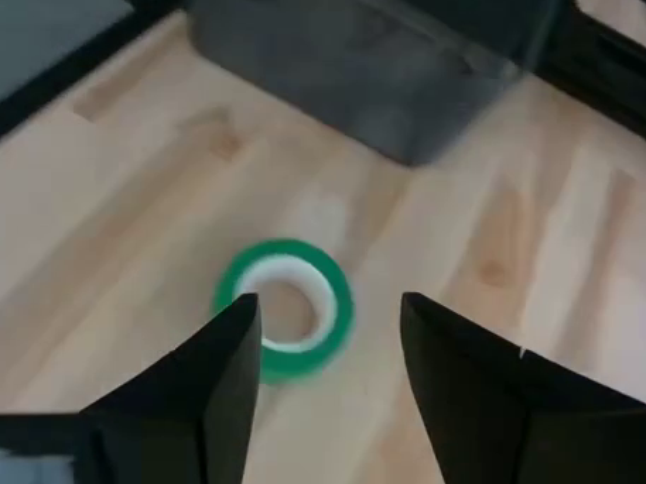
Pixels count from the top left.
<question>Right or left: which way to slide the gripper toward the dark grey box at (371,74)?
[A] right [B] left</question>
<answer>[A]</answer>
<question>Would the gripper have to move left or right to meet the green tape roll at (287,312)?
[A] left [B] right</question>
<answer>[A]</answer>
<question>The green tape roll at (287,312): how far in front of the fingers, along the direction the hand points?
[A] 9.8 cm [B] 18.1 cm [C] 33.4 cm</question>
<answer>[A]</answer>
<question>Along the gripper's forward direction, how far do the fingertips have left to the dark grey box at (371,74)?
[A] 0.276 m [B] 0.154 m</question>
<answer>[B]</answer>
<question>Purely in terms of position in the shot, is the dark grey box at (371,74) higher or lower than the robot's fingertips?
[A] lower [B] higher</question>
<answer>[B]</answer>
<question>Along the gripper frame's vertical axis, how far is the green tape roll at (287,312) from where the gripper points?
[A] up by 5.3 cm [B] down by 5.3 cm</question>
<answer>[B]</answer>
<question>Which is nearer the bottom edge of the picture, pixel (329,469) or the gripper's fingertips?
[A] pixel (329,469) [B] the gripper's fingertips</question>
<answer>[A]</answer>
